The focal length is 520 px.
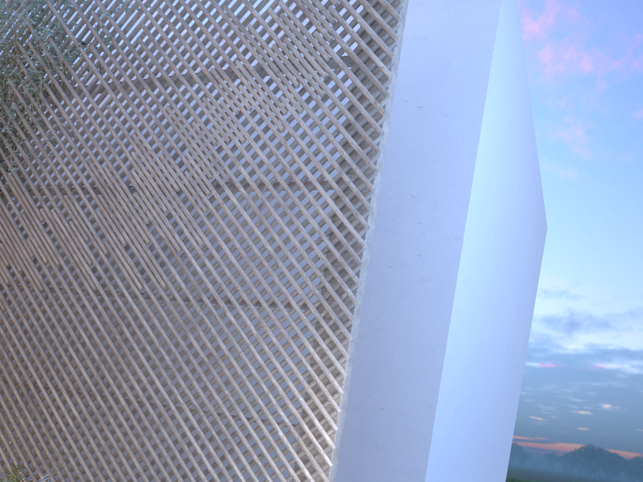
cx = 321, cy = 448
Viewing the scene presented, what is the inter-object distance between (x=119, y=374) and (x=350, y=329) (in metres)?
1.72

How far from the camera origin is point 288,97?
130 inches

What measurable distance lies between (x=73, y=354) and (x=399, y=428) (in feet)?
8.29

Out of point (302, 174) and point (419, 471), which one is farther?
point (302, 174)

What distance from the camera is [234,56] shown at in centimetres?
487

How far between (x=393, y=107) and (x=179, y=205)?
196 cm

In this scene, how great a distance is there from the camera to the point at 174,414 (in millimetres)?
3564

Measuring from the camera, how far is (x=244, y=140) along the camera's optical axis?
3.42 meters

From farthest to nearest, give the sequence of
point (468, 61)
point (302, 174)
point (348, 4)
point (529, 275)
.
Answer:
point (529, 275)
point (302, 174)
point (468, 61)
point (348, 4)

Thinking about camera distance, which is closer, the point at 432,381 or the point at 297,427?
the point at 297,427

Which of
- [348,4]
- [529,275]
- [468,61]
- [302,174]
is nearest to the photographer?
[348,4]

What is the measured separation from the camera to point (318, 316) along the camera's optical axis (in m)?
3.20

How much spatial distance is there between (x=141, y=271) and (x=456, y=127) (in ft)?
8.52

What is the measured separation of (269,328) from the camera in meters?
3.34

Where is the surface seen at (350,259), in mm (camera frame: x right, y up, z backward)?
(181, 1172, -3201)

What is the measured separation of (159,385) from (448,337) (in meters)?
2.14

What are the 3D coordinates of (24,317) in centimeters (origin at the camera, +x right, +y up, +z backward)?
(-234, 103, -407)

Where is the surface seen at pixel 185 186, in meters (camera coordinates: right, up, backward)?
(-0.96, 1.84, -3.64)

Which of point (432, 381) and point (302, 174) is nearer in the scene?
point (432, 381)

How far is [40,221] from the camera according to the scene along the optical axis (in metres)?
4.05

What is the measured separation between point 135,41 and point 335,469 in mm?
3486

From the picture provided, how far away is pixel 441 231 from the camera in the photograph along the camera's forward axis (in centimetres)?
393

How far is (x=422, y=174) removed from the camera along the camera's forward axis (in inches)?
158
